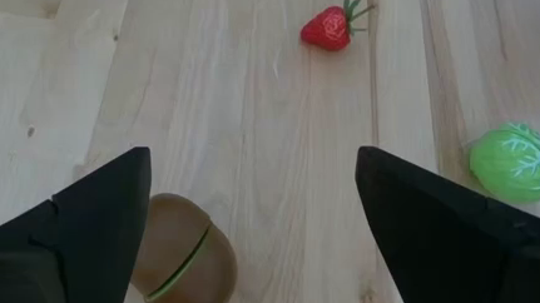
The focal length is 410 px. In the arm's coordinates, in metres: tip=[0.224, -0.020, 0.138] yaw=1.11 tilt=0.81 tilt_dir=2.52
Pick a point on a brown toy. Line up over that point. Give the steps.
Brown toy: at (182, 263)
Spot straight below the gripper: (208, 227)
Gap right in the picture ≈ -0.013 m
Gap up in the picture ≈ -0.018 m
Picture right, in the arm's axes = (cos(yaw), sin(yaw)) = (cos(1.11), sin(1.11)) = (0.445, 0.896)
Picture up, in the arm's axes = (-sin(yaw), cos(yaw)) = (-0.896, 0.445)
Move = gap right × picture right + gap up × picture up = -0.013 × (0.445, 0.896) + (-0.018) × (-0.896, 0.445) = (0.010, -0.020) m
Target = tip + move = (0.224, -0.020) + (0.010, -0.020) = (0.234, -0.040) m
Length of the move = √(0.010² + (-0.020)²) = 0.022 m
Lined up already (within 0.02 m)? 0.022 ≥ 0.02, so no
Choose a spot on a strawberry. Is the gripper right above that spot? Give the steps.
Strawberry: at (330, 28)
Spot straight below the gripper: (208, 227)
Gap right in the picture ≈ 0.085 m
Gap up in the picture ≈ 0.138 m
Picture right, in the arm's axes = (cos(yaw), sin(yaw)) = (cos(1.11), sin(1.11)) = (0.445, 0.896)
Picture up, in the arm's axes = (-sin(yaw), cos(yaw)) = (-0.896, 0.445)
Move = gap right × picture right + gap up × picture up = 0.085 × (0.445, 0.896) + 0.138 × (-0.896, 0.445) = (-0.086, 0.138) m
Target = tip + move = (0.224, -0.020) + (-0.086, 0.138) = (0.138, 0.118) m
Length of the move = √((-0.086)² + 0.138²) = 0.163 m
Lined up (within 0.02 m)? 0.163 ≥ 0.02, so no
